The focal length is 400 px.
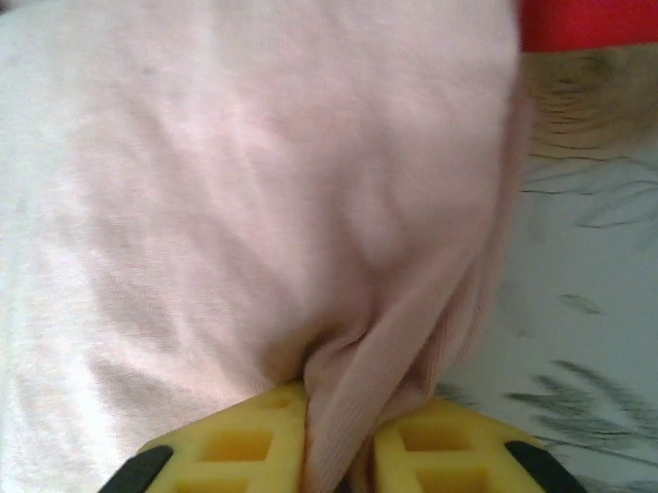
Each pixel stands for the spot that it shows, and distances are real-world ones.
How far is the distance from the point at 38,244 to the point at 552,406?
168mm

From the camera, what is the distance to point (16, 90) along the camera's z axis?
16.0 centimetres

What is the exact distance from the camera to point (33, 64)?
15.8cm

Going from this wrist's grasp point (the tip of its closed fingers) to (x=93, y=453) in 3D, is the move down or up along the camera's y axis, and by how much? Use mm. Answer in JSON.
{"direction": "down", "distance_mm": 30}

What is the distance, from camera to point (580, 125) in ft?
0.293

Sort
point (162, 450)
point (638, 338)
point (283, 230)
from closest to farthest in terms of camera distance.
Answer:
point (162, 450)
point (638, 338)
point (283, 230)

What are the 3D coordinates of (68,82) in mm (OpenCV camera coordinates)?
(-99, -62, 149)

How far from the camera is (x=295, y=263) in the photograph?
0.108 metres

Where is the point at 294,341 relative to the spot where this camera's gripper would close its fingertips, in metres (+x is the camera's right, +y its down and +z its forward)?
(-0.011, -0.012, 0.007)

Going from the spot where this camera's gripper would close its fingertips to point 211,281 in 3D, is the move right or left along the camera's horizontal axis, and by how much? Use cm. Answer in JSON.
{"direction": "left", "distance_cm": 3.6}

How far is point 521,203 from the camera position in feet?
0.306

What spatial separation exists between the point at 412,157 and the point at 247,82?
5.7 centimetres

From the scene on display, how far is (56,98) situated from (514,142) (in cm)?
16.2

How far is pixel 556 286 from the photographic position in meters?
0.090

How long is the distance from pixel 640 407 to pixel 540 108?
6.9 cm

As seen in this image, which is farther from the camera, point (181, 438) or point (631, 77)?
point (631, 77)

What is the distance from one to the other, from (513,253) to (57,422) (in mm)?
150

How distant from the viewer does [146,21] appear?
13.8 centimetres

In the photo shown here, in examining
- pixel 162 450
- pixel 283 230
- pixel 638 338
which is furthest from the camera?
pixel 283 230

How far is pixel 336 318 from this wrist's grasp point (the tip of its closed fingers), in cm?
1.8

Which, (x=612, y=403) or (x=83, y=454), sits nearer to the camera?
(x=612, y=403)

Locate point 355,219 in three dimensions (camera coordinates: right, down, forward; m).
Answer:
(0.006, -0.007, 0.104)

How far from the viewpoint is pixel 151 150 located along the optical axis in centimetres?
13.2

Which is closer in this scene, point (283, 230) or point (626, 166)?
point (626, 166)

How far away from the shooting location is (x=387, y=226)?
101mm

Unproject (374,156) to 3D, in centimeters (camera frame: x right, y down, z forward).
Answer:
(1.1, -2.3, 10.4)

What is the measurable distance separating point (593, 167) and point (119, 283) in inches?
5.29
